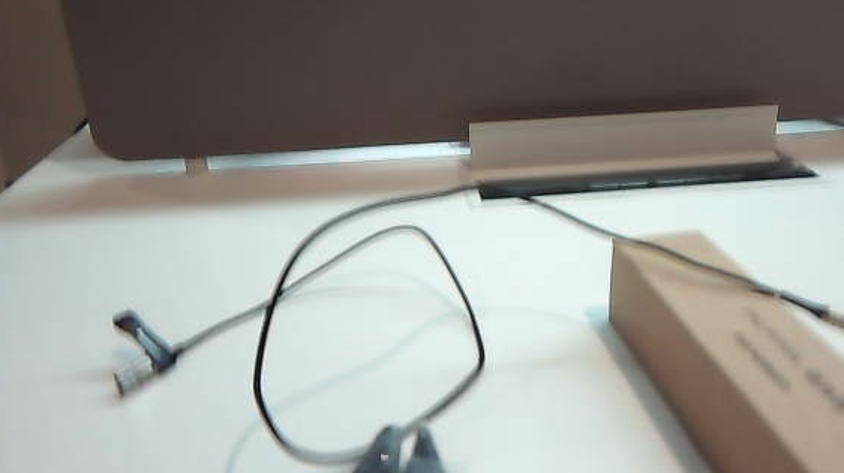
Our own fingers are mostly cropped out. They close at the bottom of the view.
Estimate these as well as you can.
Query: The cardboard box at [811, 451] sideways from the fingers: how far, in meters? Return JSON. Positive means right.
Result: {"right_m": 0.155}
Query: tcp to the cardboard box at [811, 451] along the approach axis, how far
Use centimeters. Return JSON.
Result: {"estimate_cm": 13.9}
